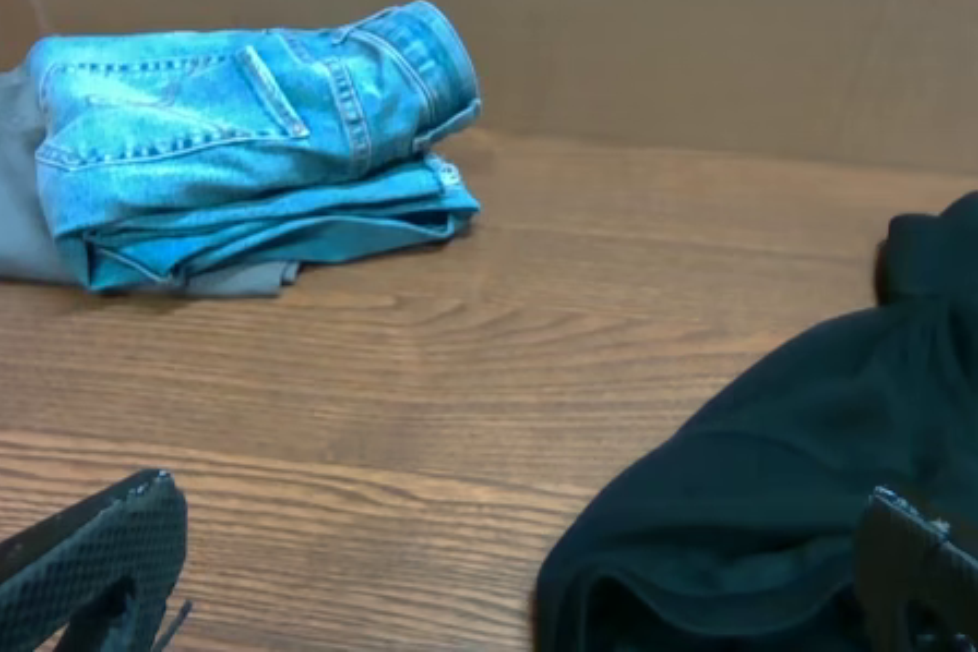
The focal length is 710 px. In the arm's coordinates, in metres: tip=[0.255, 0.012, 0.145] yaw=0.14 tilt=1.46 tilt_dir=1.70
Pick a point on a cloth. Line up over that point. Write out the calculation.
Cloth: at (182, 162)
Going straight down, the gripper lands: below the image
Offset right in the image ≈ -0.171 m
Offset up in the image ≈ 0.271 m
Image right, in the arm's axes = (cos(yaw), sin(yaw)) = (cos(0.14), sin(0.14)) = (0.990, 0.140)
Image up, in the arm's axes = (-sin(yaw), cos(yaw)) = (-0.140, 0.990)
Move = offset right · image right + offset up · image up = -0.171 · (0.990, 0.140) + 0.271 · (-0.140, 0.990) = (-0.207, 0.244) m
Goal = tip + move = (0.255, 0.012) + (-0.207, 0.244) = (0.048, 0.256) m
Length of the move = √((-0.207)² + 0.244²) = 0.320 m
Lined up before the move (within 0.02 m)? 0.320 ≥ 0.02, so no
